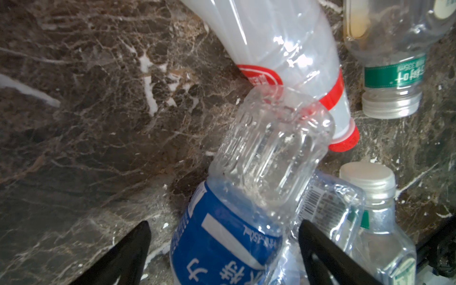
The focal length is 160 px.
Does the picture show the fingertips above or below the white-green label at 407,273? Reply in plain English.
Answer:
The fingertips appear above the white-green label at 407,273 in the picture.
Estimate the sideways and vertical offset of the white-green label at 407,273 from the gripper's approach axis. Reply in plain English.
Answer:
Aligning the claw with the white-green label at 407,273 in the gripper's frame takes 6.4 in right and 3.0 in down.
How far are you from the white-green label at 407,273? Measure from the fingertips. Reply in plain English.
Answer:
The white-green label at 407,273 lies roughly 7.1 in from the fingertips.
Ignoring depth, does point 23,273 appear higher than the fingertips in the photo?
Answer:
No.
